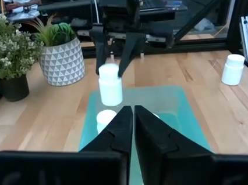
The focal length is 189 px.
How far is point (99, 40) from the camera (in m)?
0.349
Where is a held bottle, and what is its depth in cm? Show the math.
Position in the image: (110, 84)
Edges: (107, 63), (113, 105)
Size in pixels = √((113 − 107)² + (105 − 63)²) = 42 px
True size ≈ 8.0 cm
Depth = focal length × true size / size in pixels = 189 × 8.0 / 42 = 36.0 cm
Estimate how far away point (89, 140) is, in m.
0.318
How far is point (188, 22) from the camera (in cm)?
64.4
